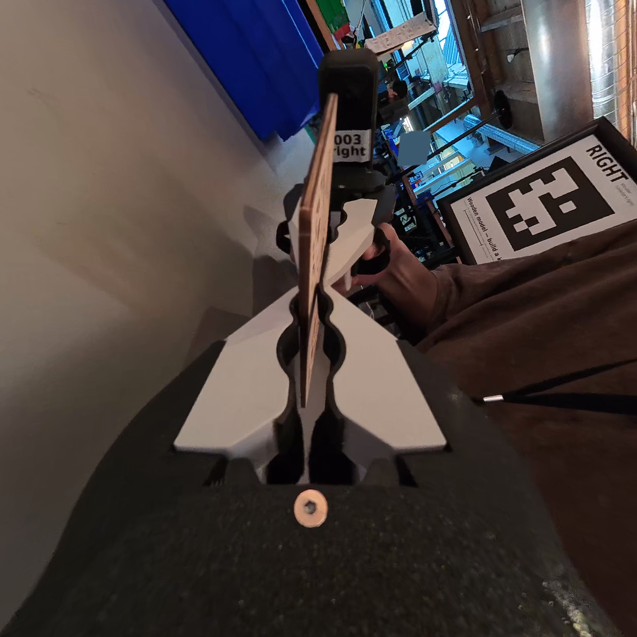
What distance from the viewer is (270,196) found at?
0.318 meters

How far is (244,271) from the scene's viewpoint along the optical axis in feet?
0.734

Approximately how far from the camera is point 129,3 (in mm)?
233

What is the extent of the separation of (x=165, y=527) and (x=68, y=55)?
0.255 metres

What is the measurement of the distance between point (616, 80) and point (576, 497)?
4.254 metres

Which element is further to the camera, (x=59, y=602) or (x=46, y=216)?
(x=46, y=216)

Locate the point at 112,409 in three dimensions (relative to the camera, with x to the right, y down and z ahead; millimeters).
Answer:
(-86, 38, 114)

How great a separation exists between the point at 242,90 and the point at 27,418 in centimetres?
38.2

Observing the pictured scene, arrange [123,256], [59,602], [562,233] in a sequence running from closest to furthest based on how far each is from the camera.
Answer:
[59,602], [123,256], [562,233]

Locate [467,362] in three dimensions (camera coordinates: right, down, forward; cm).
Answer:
(17.2, 5.0, 32.2)

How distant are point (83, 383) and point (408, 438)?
12.3 centimetres

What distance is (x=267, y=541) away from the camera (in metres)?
0.046

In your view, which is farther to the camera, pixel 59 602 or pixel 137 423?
pixel 137 423

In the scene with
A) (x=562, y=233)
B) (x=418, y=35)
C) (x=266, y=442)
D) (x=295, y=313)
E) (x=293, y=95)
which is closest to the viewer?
(x=266, y=442)

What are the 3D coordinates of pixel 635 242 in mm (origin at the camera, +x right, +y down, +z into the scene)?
(348, -84, 309)

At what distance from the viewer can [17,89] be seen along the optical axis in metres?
0.129

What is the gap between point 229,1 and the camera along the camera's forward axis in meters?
0.273

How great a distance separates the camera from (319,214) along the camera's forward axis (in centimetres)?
9.8

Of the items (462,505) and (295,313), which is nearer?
(462,505)

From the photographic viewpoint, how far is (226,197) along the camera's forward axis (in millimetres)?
243

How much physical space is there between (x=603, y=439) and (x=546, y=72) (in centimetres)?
455.5

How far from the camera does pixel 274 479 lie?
0.169m

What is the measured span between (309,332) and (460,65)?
713.0 cm
